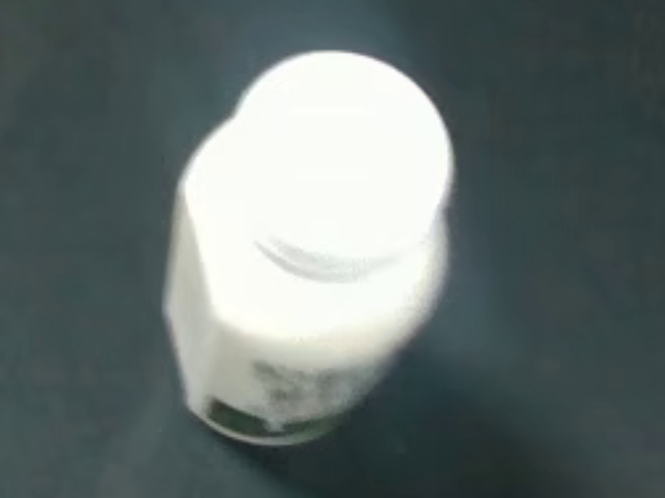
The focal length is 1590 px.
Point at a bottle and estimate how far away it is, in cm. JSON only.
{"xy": [308, 231], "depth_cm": 30.1}
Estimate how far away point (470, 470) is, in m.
0.46
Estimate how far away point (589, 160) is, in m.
0.48
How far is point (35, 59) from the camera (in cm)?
46.4
